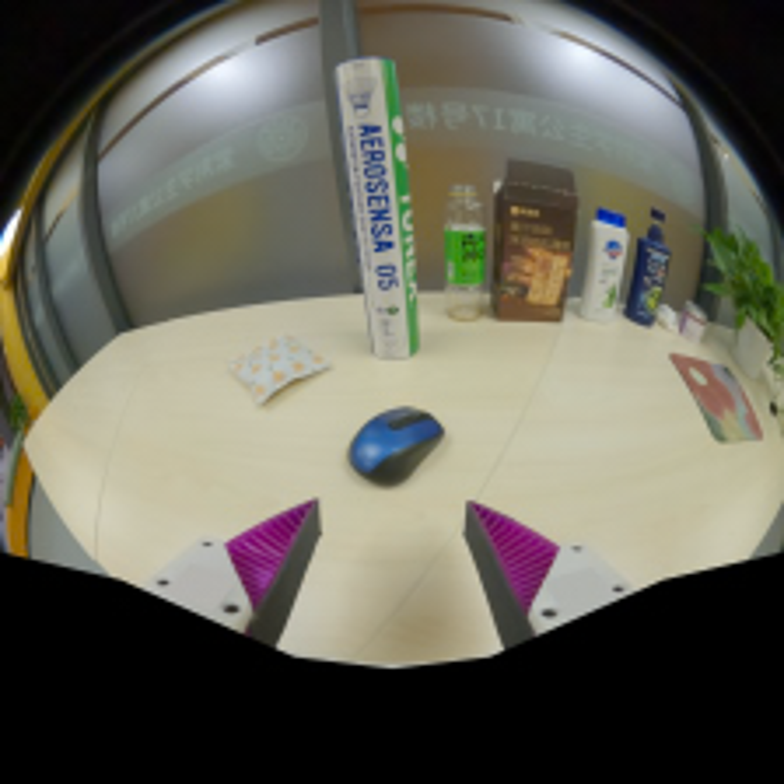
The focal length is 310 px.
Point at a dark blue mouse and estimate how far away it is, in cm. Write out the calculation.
Position in the image: (397, 442)
Opposite edges: (362, 473), (422, 414)
Size in the image = sqrt((422 - 362)^2 + (473 - 414)^2) = 84 px
Actual size ≈ 7.5 cm
Distance = focal length * actual size / size in the image = 310 * 7.5 / 84 = 27.7 cm
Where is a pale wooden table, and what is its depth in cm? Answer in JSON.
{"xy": [211, 439], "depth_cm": 31.6}
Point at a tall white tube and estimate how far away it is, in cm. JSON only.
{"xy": [372, 211], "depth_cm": 27.5}
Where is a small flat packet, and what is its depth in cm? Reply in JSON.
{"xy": [281, 365], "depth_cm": 36.9}
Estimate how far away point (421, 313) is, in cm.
49.6
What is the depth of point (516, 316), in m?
0.446
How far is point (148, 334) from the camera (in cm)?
62.1
